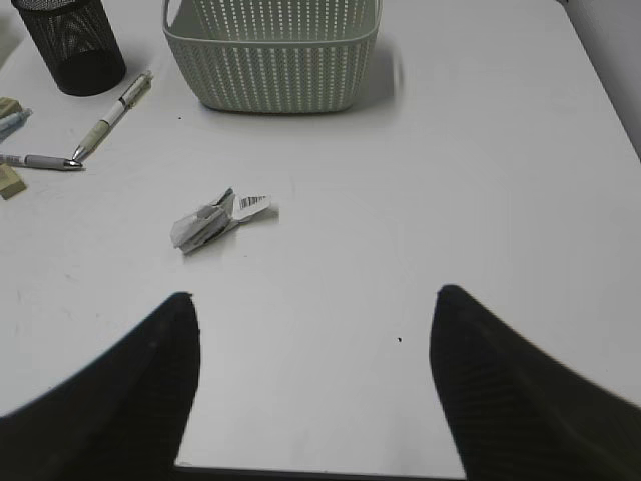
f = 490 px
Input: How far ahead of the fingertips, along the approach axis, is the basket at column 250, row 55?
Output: Around 37.3 cm to go.
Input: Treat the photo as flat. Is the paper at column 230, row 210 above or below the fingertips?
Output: The paper at column 230, row 210 appears above the fingertips in the photo.
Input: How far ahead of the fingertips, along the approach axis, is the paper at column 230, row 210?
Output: Around 30.2 cm to go.
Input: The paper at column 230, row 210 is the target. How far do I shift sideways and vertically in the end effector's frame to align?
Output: Move the gripper 7.1 cm to the left and 9.7 cm down.
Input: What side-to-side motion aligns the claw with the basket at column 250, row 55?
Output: Looks like 5.4 cm to the left.
